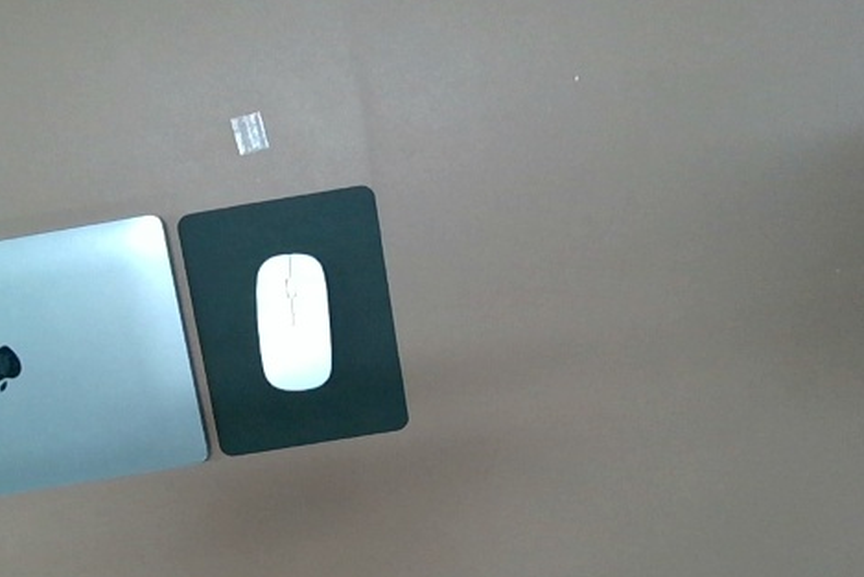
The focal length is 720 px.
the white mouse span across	0.057 metres
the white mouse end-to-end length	0.112 metres
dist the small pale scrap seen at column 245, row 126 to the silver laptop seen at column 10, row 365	0.279 metres
